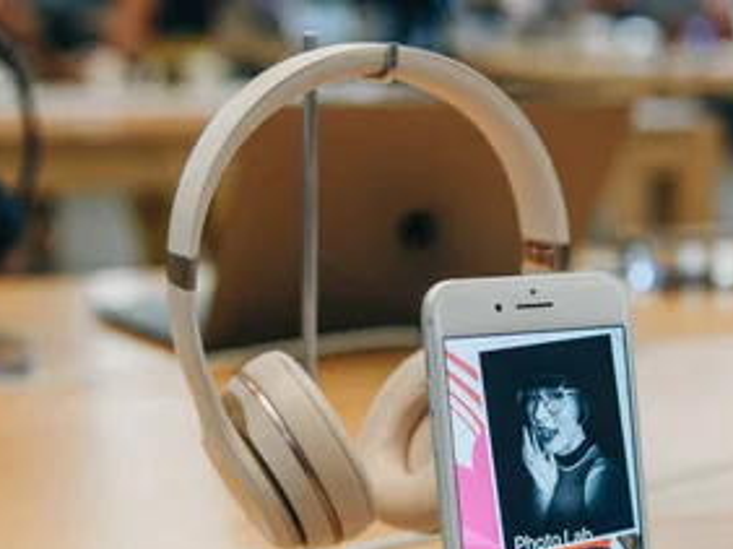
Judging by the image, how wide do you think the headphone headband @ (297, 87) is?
Approximately 12.5 centimeters.

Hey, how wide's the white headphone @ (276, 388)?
I'd say 16.8 centimeters.

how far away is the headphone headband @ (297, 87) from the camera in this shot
It's 85.8 centimeters away.

